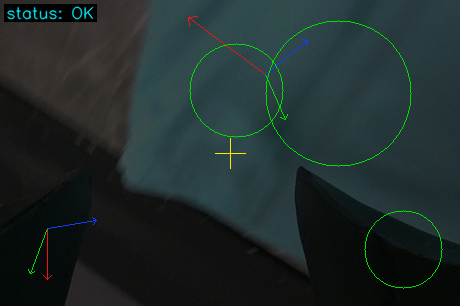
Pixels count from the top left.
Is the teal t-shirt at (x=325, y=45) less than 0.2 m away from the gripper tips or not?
Yes.
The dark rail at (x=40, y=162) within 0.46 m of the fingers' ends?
Yes.
